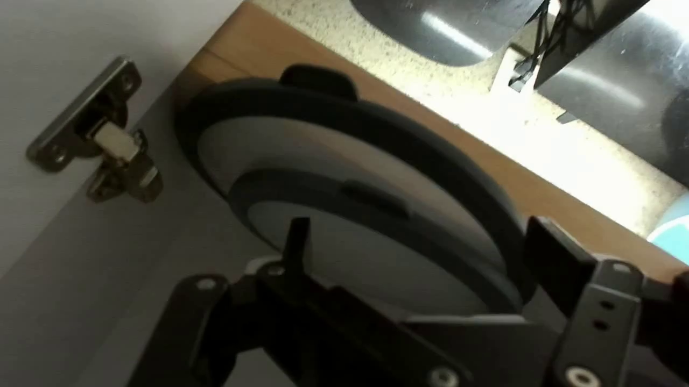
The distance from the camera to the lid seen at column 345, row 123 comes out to 0.207 m.
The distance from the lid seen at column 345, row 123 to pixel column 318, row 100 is 0.018 m.
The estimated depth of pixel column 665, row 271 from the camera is 0.292 m.
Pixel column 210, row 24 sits 0.241 m from the camera.
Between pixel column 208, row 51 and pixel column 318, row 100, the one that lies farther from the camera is pixel column 208, row 51.
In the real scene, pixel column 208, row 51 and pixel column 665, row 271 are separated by 0.357 m, point to point.
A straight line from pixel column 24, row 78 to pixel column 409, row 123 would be 0.162 m long.
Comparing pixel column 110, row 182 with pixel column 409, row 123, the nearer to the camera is pixel column 409, row 123.
